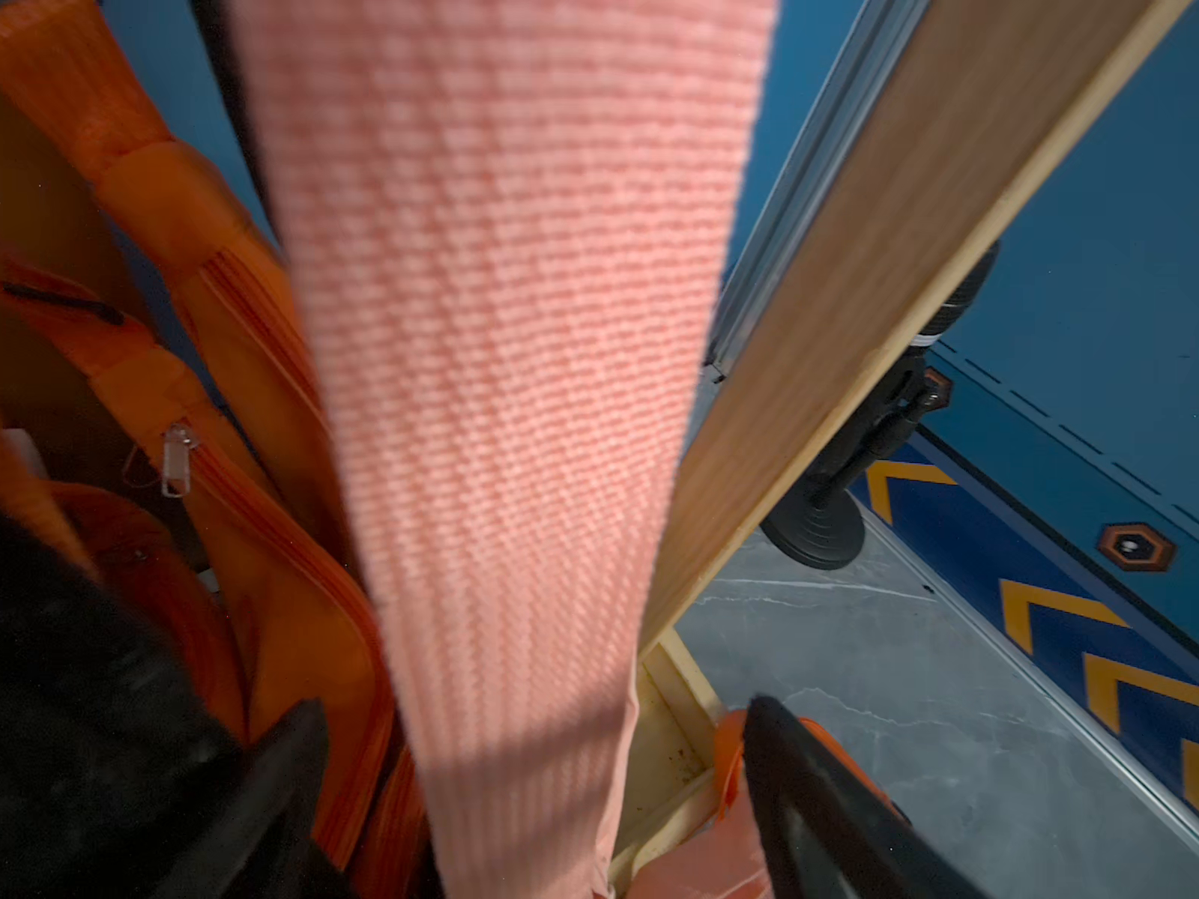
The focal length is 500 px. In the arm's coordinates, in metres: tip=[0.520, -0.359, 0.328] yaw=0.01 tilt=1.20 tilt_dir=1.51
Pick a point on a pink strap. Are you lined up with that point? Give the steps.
Pink strap: pixel (532, 192)
Where the gripper would land if lowered vertically: (459, 860)
Error right in the picture ≈ -0.015 m, after correcting for the viewing angle (in raw pixels, the point is right of the landing spot)
Error up in the picture ≈ 0.020 m
Picture right, in the arm's axes = (cos(yaw), sin(yaw)) = (cos(0.01), sin(0.01)) = (1.000, 0.010)
Picture up, in the arm's axes = (-sin(yaw), cos(yaw)) = (-0.010, 1.000)
Move = error right * picture right + error up * picture up = -0.015 * (1.000, 0.010) + 0.020 * (-0.010, 1.000) = (-0.015, 0.020) m
New position = tip + move = (0.520, -0.359) + (-0.015, 0.020) = (0.505, -0.339) m
Distance to move = sqrt((-0.015)^2 + 0.020^2) = 0.025 m
Lined up (within 0.02 m)? 0.025 >= 0.02, so no
